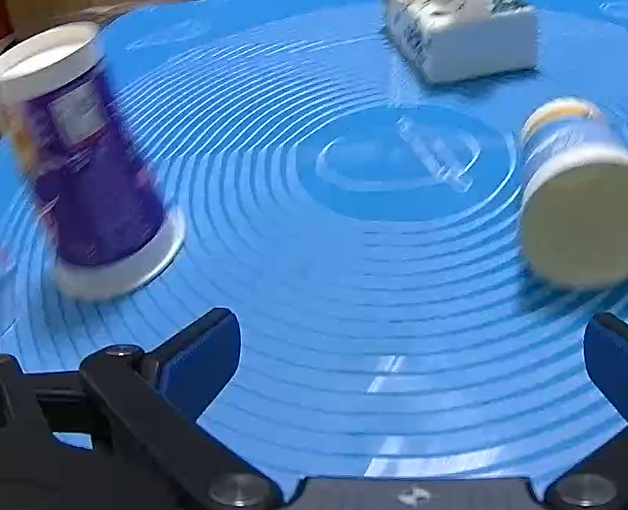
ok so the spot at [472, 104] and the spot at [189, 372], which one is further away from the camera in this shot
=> Comparing how far the spot at [472, 104] and the spot at [189, 372] are from the camera, the farther is the spot at [472, 104].
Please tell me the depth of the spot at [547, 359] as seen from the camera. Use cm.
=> From the viewpoint of this photo, the spot at [547, 359] is 22.9 centimetres away.
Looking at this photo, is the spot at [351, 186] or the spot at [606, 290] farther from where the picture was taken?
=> Of the spot at [351, 186] and the spot at [606, 290], the one with the larger depth is the spot at [351, 186].
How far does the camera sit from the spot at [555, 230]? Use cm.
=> The camera sees the spot at [555, 230] at a depth of 23.3 centimetres.
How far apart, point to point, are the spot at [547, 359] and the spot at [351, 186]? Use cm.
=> distance from the spot at [547, 359] to the spot at [351, 186] is roughly 15.3 centimetres
